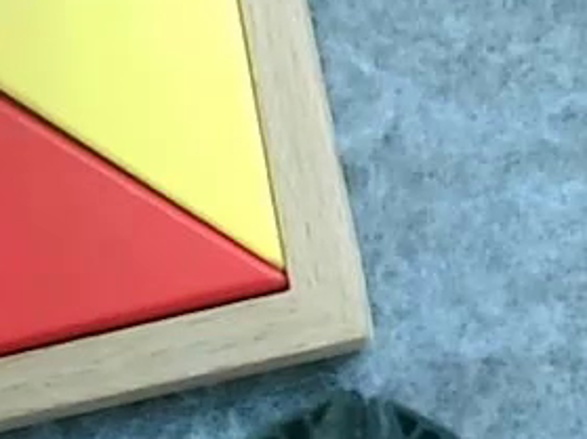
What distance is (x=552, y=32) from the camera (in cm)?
14.8

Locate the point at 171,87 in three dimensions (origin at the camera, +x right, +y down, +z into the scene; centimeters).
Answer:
(-1.8, -2.0, 15.0)

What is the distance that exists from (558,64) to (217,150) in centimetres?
5.5

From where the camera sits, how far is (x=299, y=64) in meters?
0.15

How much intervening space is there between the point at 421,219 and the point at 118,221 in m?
0.04

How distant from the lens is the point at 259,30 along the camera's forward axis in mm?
150

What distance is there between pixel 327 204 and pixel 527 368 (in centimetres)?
3.8

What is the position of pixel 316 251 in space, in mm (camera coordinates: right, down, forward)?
(3, 5, 140)

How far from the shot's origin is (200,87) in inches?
5.87

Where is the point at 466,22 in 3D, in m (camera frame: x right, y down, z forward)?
(0.028, -0.032, 0.152)

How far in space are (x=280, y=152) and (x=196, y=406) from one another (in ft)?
0.13

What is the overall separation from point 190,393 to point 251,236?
0.03m

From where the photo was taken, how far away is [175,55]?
0.15m

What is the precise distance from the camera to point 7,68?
15.5cm

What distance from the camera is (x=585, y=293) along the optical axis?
13.7 centimetres

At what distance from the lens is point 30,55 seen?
15.5cm

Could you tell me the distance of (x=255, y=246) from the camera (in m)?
0.14

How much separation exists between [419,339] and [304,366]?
1.8 cm
